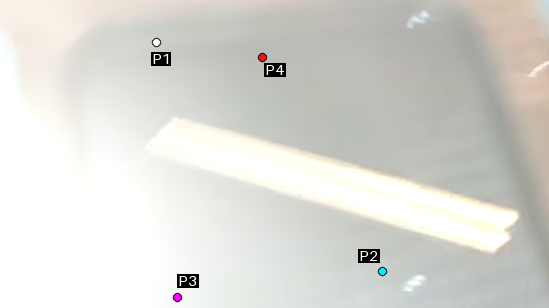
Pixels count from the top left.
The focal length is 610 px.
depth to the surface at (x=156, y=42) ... 0.432 meters
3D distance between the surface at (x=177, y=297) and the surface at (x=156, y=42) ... 0.173 meters
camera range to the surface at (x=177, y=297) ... 0.372 meters
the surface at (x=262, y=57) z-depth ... 0.435 meters
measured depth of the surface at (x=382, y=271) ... 0.387 meters
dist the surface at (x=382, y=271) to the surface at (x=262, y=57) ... 0.170 meters
